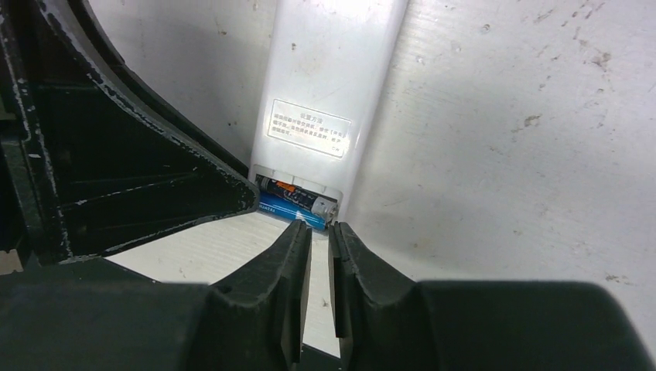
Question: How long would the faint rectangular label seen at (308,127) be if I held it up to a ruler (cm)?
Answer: 3.8 cm

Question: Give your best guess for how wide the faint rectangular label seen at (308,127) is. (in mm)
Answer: 17 mm

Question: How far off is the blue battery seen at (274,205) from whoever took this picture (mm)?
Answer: 178 mm

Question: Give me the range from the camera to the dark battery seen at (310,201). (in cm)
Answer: 17.1 cm

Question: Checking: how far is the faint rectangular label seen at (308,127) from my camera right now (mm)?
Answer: 157 mm

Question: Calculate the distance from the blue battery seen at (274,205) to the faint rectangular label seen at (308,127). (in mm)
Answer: 47 mm

